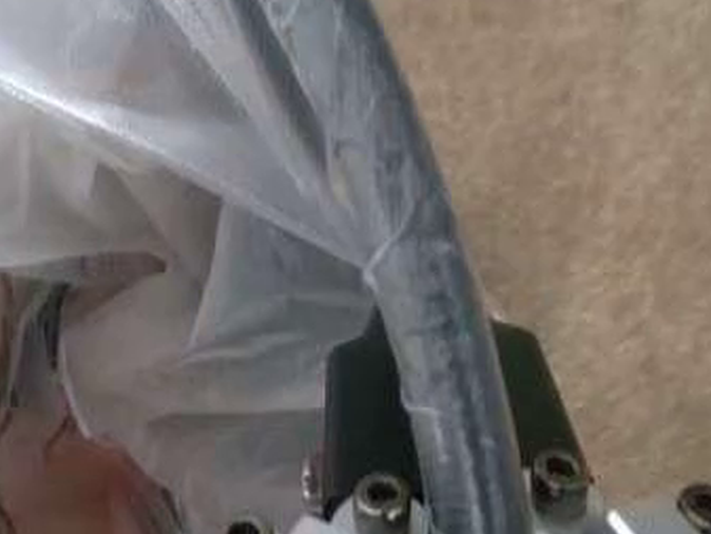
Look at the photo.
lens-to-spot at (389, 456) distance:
9.9 cm.
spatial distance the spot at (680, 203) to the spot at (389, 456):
28.0 cm.
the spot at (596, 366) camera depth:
34.2 cm.
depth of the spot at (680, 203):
33.1 cm.
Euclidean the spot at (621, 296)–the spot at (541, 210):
5.2 cm.
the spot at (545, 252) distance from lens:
35.8 cm.
